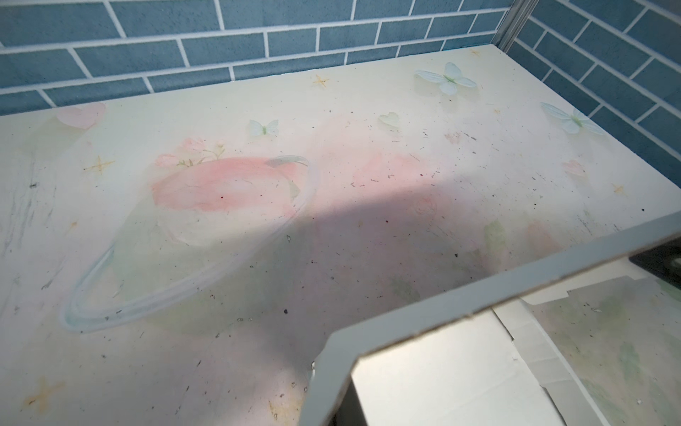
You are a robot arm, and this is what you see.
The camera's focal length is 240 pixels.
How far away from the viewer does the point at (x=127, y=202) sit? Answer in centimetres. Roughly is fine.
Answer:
The point at (x=127, y=202) sits about 26 centimeters away.
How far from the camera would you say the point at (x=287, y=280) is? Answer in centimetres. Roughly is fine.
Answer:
It's 24 centimeters away.
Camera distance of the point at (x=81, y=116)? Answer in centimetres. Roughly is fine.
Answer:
Its depth is about 31 centimeters.
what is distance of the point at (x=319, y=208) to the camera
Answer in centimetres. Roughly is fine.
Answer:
I'd say 29 centimeters.
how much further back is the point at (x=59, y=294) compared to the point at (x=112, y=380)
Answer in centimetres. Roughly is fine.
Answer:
Looks like 3 centimeters.
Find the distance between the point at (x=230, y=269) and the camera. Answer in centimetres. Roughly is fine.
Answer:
Around 23 centimeters.
